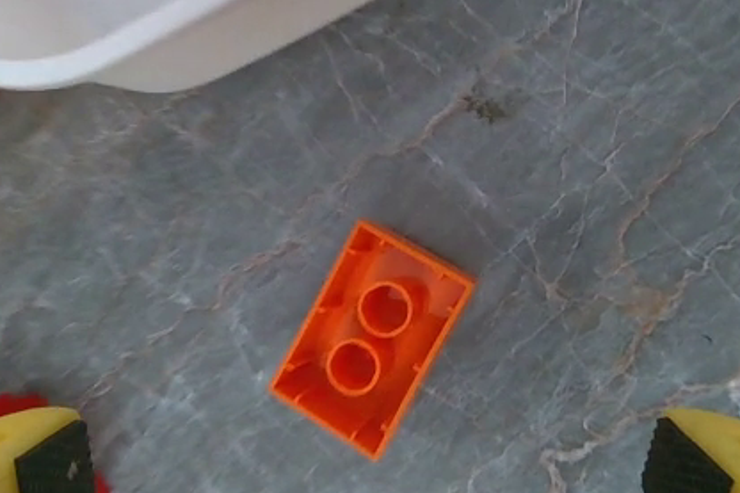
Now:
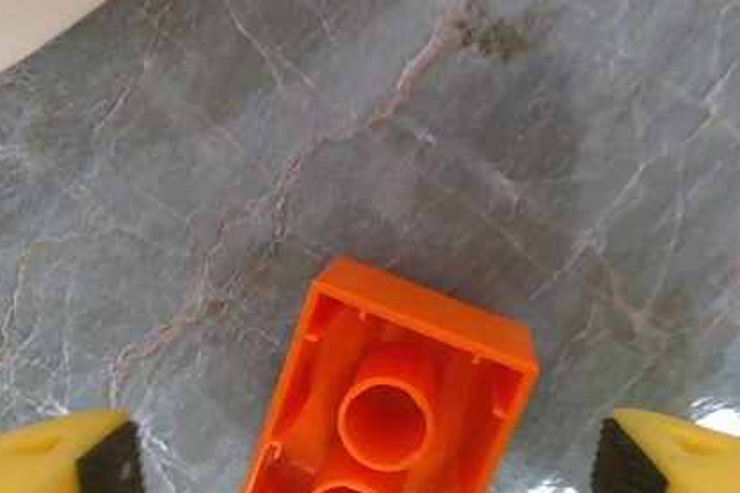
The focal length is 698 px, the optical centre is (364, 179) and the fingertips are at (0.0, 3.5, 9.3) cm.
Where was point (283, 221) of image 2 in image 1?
[344, 199]
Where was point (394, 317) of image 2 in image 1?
[400, 246]
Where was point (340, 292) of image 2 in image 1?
[371, 228]
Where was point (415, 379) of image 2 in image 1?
[406, 286]
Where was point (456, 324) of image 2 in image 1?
[436, 260]
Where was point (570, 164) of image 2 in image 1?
[520, 188]
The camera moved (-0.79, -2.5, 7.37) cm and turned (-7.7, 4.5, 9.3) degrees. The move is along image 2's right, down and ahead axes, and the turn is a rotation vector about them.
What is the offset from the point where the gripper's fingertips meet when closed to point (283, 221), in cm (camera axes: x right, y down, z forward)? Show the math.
Same point in image 1: (344, 199)
Lens distortion: small
Corrected for the turn = (344, 199) rotated by (7.7, -4.5, -9.3) degrees = (285, 113)
Parallax in y = 113 - 221 = -108 px
Pixels from centre = 113 - 179 = -66 px
Depth = (focal length * move down - pixels from centre * move ahead) / parallax = (698 * (-2.5) - (-66) * 7.37) / (-108) = (-1745 - (-486.42)) / (-108) = -1258.58 / (-108) = 11.7 cm
Right of the camera = (x - centre x) * depth / focal length = (283 - 364) * 11.7 / 698 = -1.4 cm
Down from the camera = (y - centre y) * depth / focal length = (221 - 179) * 11.7 / 698 = 0.7 cm
From the fingertips = (right, down, depth) - fingertips = (-1.4, 0.7, 11.7) - (0.0, 3.5, 9.3) = (-1.4, -2.8, 2.4) cm
Would the fingertips close on that exact spot? no
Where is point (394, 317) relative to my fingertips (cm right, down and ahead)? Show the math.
Same point in image 1: (400, 246)
Lens distortion: small
Corrected for the turn = (400, 246) rotated by (7.7, -4.5, -9.3) degrees = (348, 150)
Parallax in y = 150 - 317 = -167 px
Pixels from centre = 150 - 179 = -29 px
Depth = (focal length * move down - pixels from centre * move ahead) / parallax = (698 * (-2.5) - (-29) * 7.37) / (-167) = (-1745 - (-213.73)) / (-167) = -1531.27 / (-167) = 9.2 cm
Right of the camera = (x - centre x) * depth / focal length = (394 - 364) * 9.2 / 698 = 0.4 cm
Down from the camera = (y - centre y) * depth / focal length = (317 - 179) * 9.2 / 698 = 1.8 cm
From the fingertips = (right, down, depth) - fingertips = (0.4, 1.8, 9.2) - (0.0, 3.5, 9.3) = (0.4, -1.7, -0.1) cm
Would the fingertips close on that exact spot? maybe
